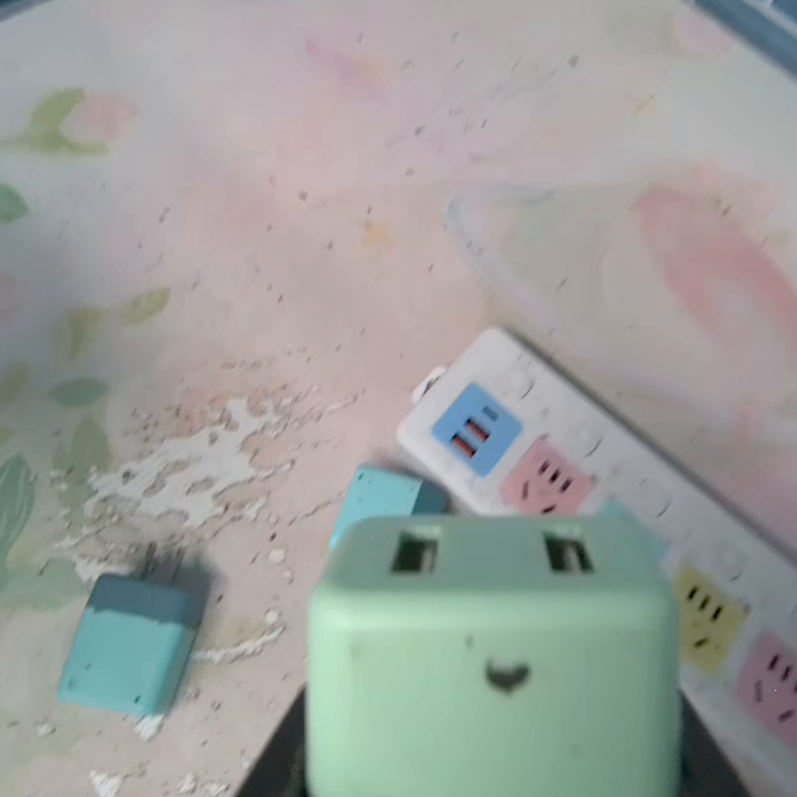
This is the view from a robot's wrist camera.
Does the teal plug located at (133, 642) fit in 3 cm of space side to side? No.
